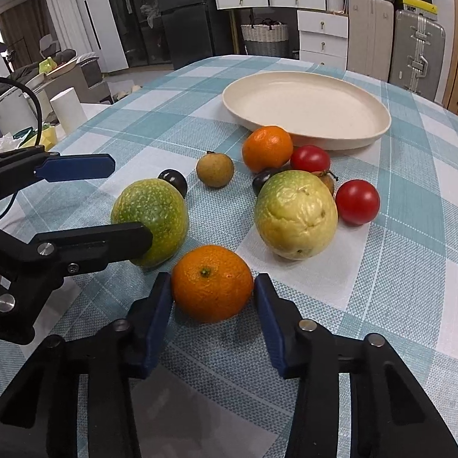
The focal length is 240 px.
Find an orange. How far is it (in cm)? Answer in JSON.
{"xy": [211, 280], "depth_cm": 10.7}
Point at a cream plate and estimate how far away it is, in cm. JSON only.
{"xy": [323, 111], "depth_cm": 26.3}
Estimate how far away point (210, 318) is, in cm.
10.9
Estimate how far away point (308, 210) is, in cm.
11.4
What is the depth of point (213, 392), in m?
0.102
